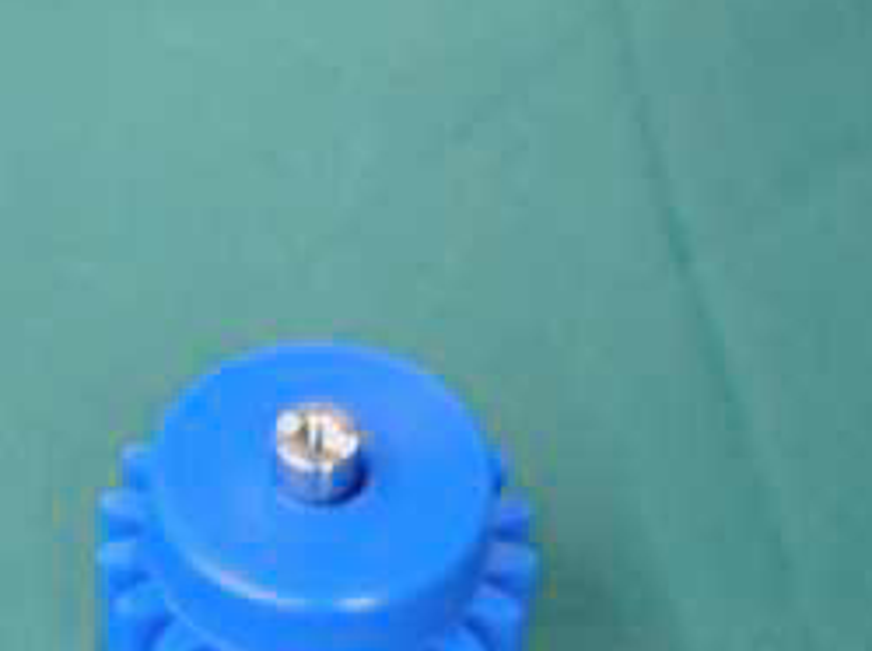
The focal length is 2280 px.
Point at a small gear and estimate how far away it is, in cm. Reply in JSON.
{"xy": [313, 544], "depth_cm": 31.6}
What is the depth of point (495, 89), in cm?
43.3
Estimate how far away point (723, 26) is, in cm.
44.6
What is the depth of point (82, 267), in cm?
40.2
